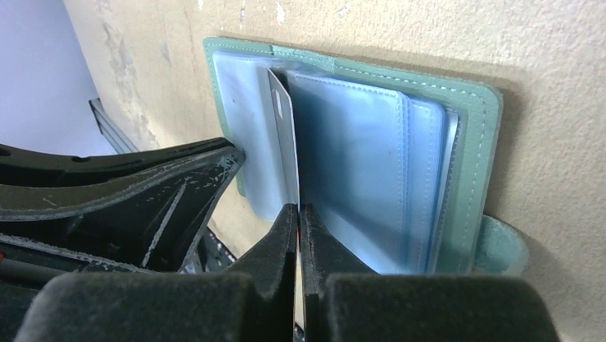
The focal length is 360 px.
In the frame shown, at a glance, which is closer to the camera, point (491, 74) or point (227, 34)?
point (491, 74)

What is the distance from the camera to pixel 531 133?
91 millimetres

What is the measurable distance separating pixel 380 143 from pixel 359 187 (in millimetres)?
23

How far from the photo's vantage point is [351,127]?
12.4 centimetres

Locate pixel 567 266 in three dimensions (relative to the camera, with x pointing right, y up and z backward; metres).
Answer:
(0.073, -0.026, -0.097)

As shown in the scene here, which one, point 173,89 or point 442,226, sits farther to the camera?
point 173,89

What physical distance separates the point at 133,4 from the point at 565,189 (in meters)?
0.304

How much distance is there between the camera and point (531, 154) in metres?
0.093

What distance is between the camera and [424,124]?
101mm

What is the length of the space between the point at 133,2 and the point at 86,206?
0.193 metres

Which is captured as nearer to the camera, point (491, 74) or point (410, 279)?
point (410, 279)

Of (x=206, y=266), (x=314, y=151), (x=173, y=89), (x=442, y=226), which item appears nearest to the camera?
(x=442, y=226)

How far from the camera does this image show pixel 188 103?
0.270 meters

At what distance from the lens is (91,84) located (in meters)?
0.602

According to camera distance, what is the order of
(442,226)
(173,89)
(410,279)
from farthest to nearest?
(173,89)
(442,226)
(410,279)

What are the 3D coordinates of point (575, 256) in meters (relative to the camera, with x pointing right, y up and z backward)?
(0.073, -0.023, -0.094)

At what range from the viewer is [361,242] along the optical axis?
0.474ft

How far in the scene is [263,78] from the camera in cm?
15.6

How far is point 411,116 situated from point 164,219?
13.8 cm

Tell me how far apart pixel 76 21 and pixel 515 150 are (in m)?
0.545

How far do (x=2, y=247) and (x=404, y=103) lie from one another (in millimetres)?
158

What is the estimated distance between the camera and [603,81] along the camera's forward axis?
76 mm

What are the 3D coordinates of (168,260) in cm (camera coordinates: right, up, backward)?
(-7.5, -5.0, -19.7)
